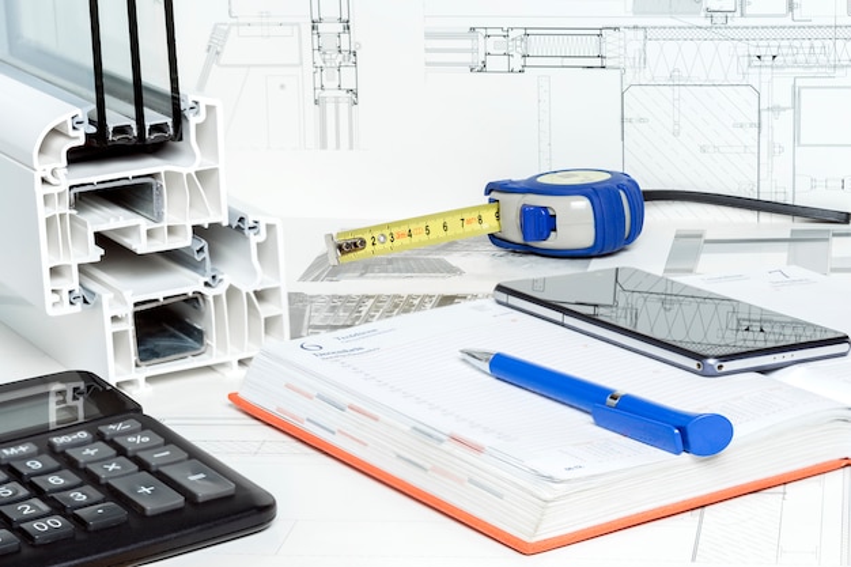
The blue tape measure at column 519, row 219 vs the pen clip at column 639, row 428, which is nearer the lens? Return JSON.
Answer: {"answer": "pen clip"}
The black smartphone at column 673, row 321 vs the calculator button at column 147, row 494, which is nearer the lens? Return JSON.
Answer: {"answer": "calculator button"}
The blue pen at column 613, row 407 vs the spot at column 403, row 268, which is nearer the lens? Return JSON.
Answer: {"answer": "blue pen at column 613, row 407"}
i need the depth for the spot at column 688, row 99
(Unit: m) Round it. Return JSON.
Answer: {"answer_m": 1.32}
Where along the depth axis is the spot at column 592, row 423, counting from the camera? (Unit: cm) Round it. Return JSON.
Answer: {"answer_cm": 88}
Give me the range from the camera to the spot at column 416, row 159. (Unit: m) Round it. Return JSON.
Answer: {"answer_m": 1.35}
